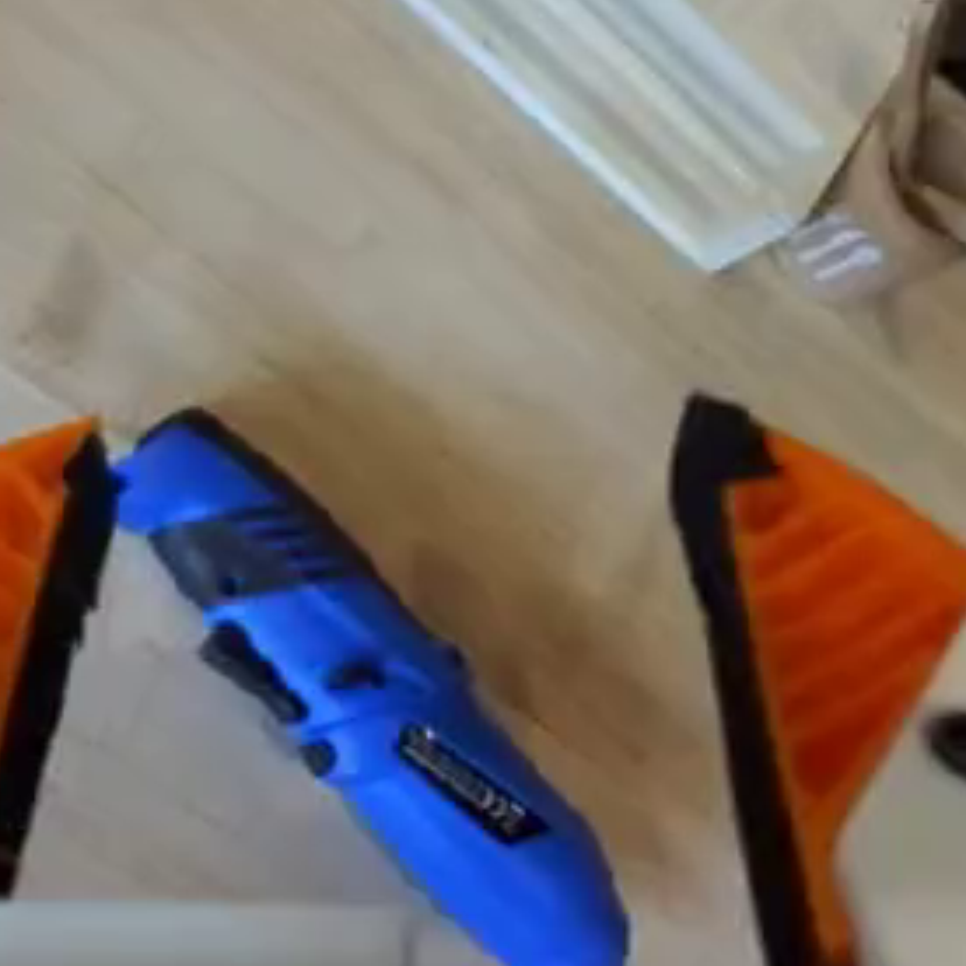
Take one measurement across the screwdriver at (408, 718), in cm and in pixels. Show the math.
True size ~ 4.6 cm
Endpoints: (333, 788), (464, 666)
Size in pixels = sqrt((464 - 333)**2 + (788 - 666)**2) = 179 px
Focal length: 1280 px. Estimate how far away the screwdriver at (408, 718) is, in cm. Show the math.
Distance from the camera = focal length * true size / size in pixels = 1280 * 4.6 / 179 = 32.9 cm
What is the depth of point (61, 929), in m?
0.097
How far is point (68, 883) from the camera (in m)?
0.354
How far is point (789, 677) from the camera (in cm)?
13.4
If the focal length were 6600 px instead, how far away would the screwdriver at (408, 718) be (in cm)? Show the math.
Distance from the camera = focal length * true size / size in pixels = 6600 * 4.6 / 179 = 169.6 cm
